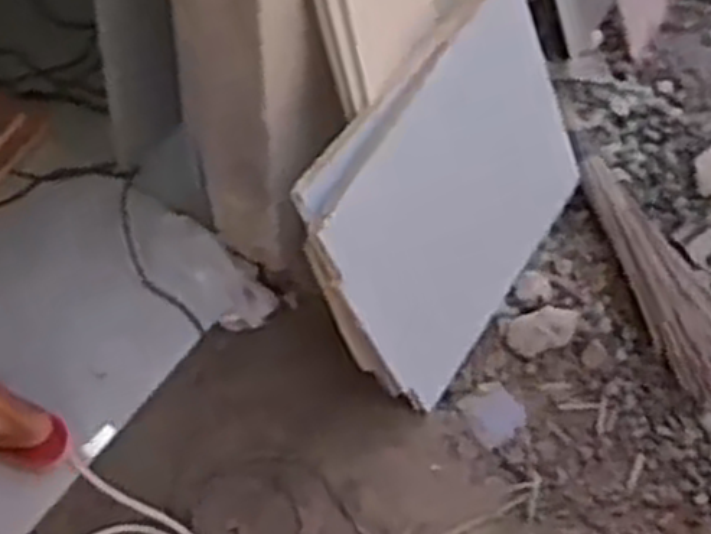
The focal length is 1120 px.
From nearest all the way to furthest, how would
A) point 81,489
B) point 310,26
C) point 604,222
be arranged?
1. point 310,26
2. point 81,489
3. point 604,222

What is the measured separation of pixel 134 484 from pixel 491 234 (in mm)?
617

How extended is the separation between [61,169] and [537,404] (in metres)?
0.81

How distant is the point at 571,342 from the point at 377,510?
0.40 metres

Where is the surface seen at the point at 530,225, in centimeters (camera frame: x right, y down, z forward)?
(25.6, -5.8, 168.0)

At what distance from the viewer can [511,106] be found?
1592 mm

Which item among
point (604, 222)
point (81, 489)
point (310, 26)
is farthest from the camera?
point (604, 222)

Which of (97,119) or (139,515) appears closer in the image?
(139,515)

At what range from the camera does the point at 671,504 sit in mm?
1539

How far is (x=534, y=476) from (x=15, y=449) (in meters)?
0.71

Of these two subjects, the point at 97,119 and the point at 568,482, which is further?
the point at 97,119

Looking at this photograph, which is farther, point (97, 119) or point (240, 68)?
point (97, 119)

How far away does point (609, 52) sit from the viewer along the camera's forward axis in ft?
6.20

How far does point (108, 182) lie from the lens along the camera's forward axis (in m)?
1.72

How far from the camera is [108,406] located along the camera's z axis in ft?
5.05

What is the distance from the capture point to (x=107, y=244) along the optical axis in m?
1.67

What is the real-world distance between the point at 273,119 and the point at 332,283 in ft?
0.70

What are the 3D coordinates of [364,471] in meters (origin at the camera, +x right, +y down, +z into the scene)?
(0.012, 0.284, 1.538)

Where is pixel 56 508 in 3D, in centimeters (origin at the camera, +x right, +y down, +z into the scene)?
(-40.0, 32.2, 145.4)

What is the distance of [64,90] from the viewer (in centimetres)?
188.4

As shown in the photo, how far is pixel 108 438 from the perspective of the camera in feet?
4.92

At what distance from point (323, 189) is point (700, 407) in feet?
2.12

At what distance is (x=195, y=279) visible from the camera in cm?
160.5
